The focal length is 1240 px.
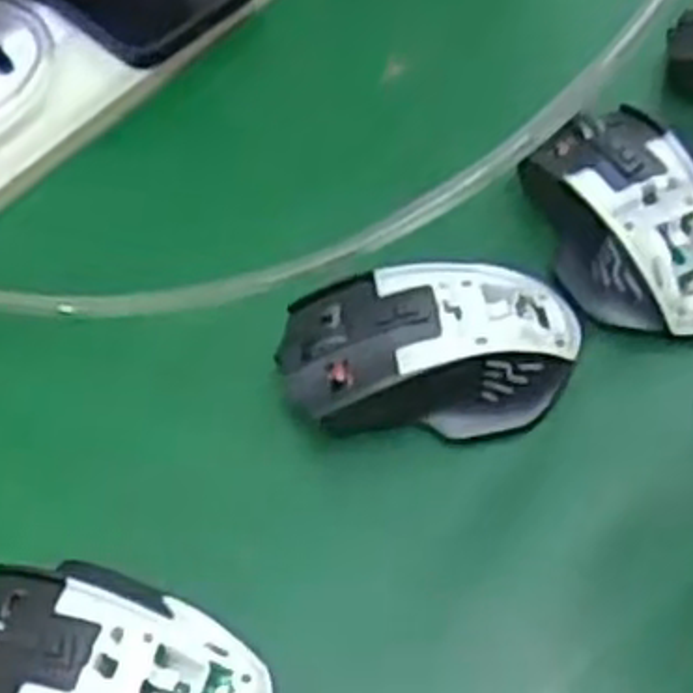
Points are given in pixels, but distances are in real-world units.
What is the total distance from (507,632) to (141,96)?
31.6cm

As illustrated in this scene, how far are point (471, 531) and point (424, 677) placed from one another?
0.061m

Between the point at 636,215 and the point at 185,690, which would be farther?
the point at 636,215

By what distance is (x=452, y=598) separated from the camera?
0.451 meters

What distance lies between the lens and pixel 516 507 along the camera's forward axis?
1.549 ft

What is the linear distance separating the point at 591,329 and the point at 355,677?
173 millimetres

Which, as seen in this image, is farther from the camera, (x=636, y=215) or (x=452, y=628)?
(x=636, y=215)

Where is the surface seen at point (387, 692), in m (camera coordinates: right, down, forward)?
(0.014, 0.123, 0.433)

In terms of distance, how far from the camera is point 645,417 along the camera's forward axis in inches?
19.22

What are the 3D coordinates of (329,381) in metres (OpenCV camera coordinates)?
(-0.006, 0.014, 0.481)

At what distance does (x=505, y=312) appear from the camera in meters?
0.490

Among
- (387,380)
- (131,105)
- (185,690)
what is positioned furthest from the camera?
(131,105)

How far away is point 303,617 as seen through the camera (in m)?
0.447

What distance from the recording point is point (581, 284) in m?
0.513

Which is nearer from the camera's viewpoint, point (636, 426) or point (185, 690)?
point (185, 690)

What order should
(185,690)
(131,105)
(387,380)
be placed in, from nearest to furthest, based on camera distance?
1. (185,690)
2. (387,380)
3. (131,105)

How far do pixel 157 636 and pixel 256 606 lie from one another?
4.3 cm

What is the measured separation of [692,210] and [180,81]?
254 millimetres

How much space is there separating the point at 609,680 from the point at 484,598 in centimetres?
5.4

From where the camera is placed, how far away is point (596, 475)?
47.7 centimetres

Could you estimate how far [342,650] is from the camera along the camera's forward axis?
1.447 feet

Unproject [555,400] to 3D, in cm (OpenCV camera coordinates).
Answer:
(8.3, 2.1, 48.8)

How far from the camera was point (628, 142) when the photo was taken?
520 mm
